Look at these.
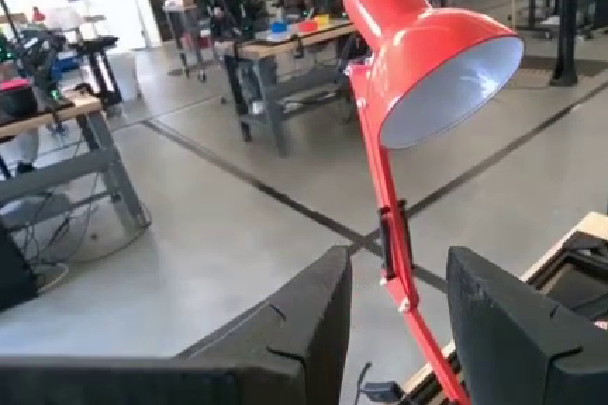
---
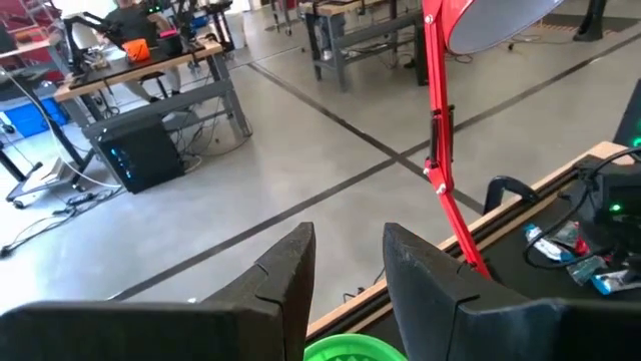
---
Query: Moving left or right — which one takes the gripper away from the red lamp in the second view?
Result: Left
